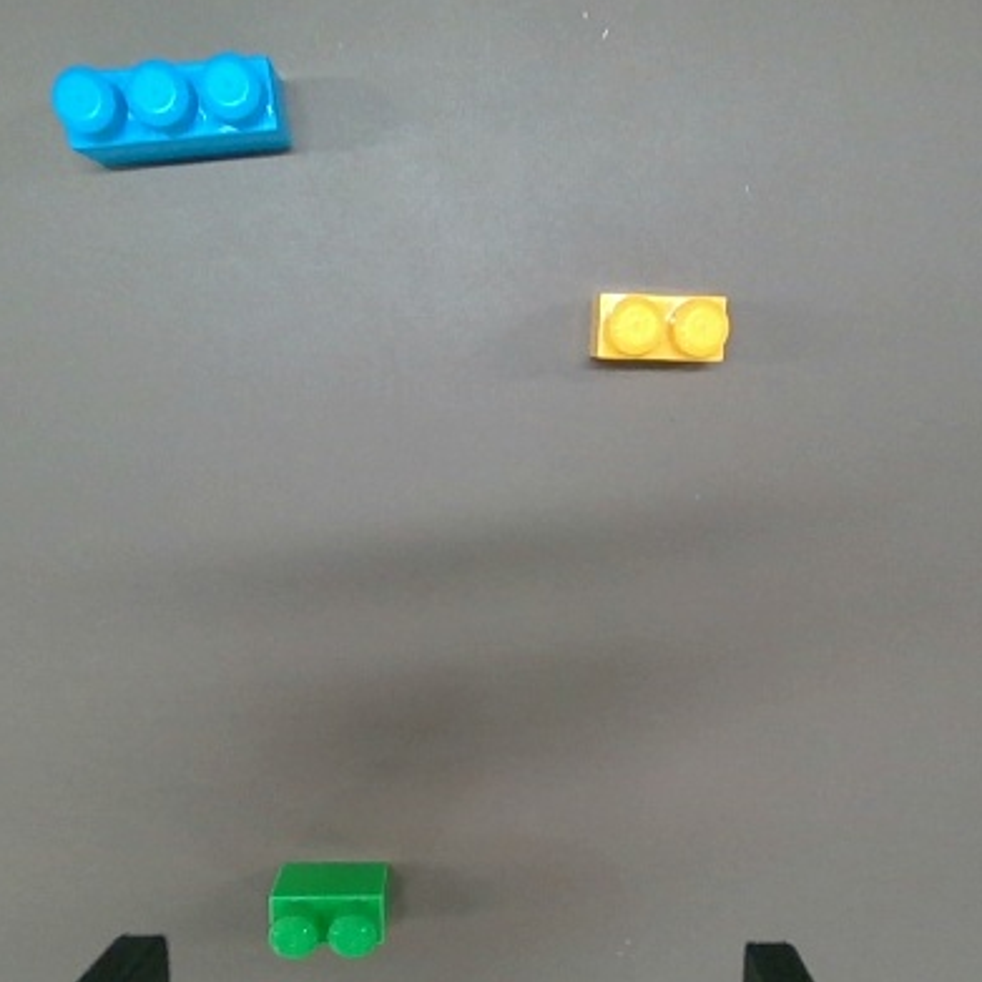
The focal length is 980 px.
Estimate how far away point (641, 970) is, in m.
0.601
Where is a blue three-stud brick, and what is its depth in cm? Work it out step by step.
Pixel: (159, 111)
Opposite edges: (60, 119), (283, 101)
Size in the image = sqrt((283 - 60)^2 + (119 - 101)^2) = 224 px
Actual size ≈ 9.5 cm
Distance from the camera = focal length * actual size / size in the image = 980 * 9.5 / 224 = 41.6 cm
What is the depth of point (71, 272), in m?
0.480
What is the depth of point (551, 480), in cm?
52.2
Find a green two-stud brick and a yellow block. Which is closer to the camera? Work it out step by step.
Green two-stud brick: pixel (322, 902), depth ≈ 54.3 cm
Yellow block: pixel (634, 325), depth ≈ 45.9 cm
Compare the depths: 45.9 < 54.3
Closer: yellow block
